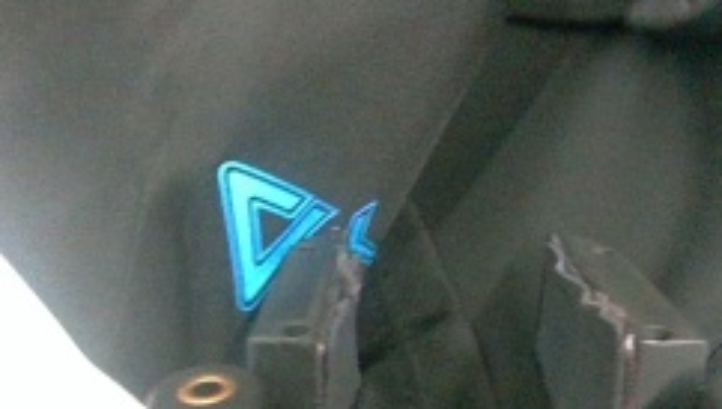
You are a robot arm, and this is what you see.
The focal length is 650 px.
Operator: For this image, determine the depth of the blue triangle logo at (264, 228). Use centimeters. Digits only.
Robot: 10.0
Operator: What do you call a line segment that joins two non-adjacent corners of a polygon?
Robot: It is called a diagonal.
Operator: I want to know how far the surface at (317, 114) is from the camera. Use centimeters. Digits only.
Robot: 10.5
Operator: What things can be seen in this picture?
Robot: There is a dark surface with a bright blue triangular logo, two dark gripper jaws, and a brass-coloured ring at the bottom left.
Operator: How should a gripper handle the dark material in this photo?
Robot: It should grip gently and avoid scraping the printed marking.
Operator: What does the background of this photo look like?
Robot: Most of it is a dark grey or black surface, with a bright white area at the lower left.
